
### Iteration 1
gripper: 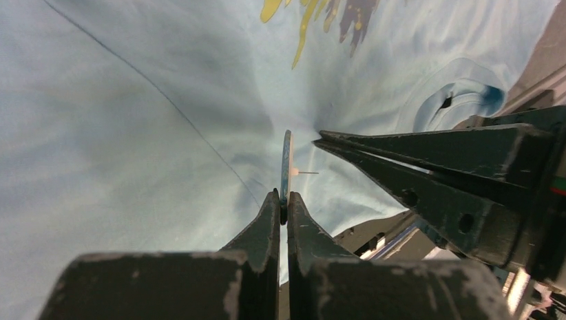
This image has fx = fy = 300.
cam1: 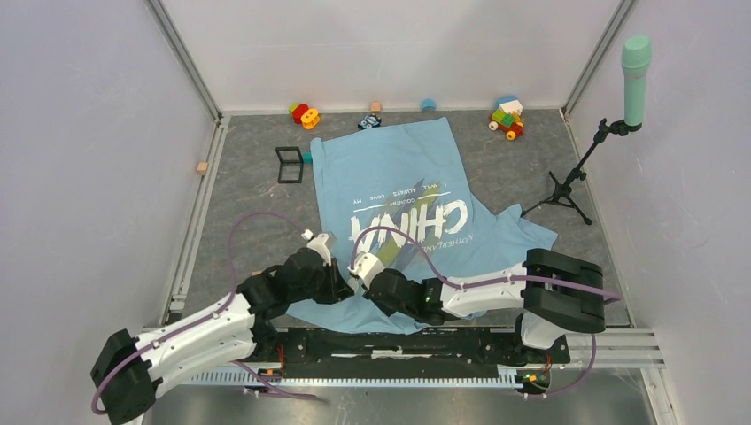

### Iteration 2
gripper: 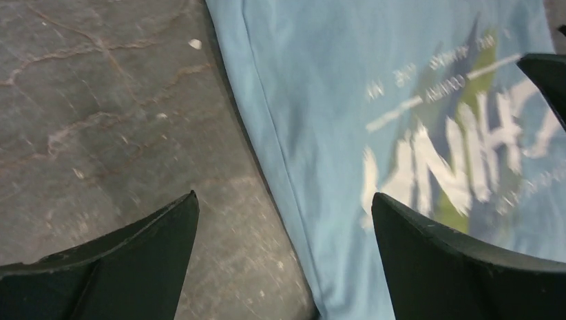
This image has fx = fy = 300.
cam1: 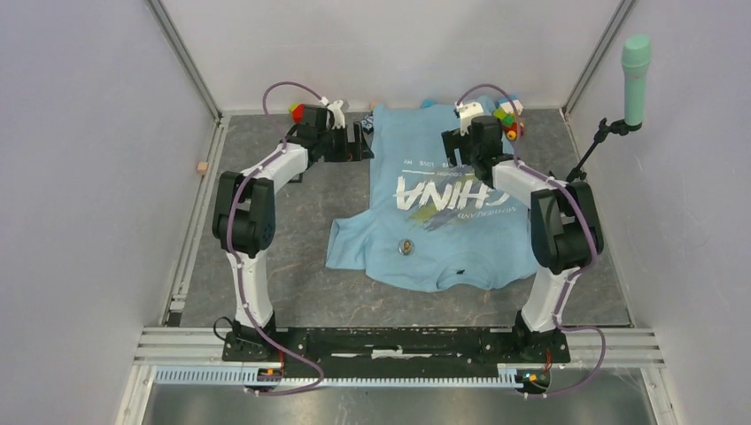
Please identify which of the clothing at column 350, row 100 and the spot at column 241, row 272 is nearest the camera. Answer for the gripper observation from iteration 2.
The spot at column 241, row 272.

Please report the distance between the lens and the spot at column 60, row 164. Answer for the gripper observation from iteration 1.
13.0cm.

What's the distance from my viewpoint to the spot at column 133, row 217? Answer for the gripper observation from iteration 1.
15.2cm.

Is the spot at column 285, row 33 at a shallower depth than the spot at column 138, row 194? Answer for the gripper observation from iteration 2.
No.

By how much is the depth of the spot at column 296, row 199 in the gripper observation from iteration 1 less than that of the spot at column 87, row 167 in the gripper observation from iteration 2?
5.0cm.

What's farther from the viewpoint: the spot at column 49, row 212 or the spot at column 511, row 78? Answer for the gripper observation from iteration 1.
The spot at column 511, row 78.

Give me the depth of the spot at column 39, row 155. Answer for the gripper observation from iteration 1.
12.5cm.

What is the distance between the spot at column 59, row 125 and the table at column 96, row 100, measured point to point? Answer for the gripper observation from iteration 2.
2.4cm.

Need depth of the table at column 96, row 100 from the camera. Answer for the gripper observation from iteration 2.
18.0cm.

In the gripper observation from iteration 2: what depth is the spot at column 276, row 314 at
23.9cm.

